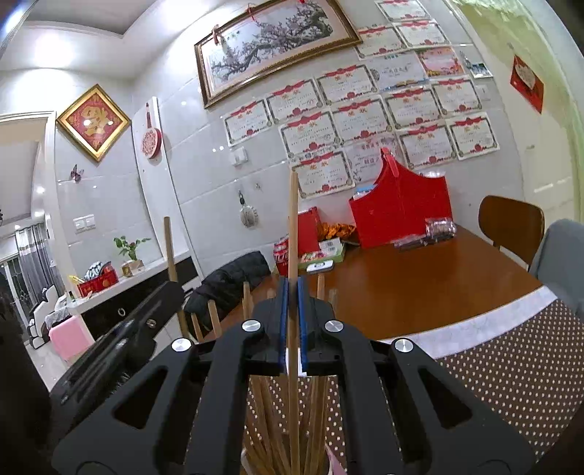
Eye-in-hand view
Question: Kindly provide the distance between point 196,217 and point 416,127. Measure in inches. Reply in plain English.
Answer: They're about 53.8 inches apart.

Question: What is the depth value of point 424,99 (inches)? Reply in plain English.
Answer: It's 32.6 inches away.

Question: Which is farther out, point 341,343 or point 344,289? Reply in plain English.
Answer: Probably point 344,289.

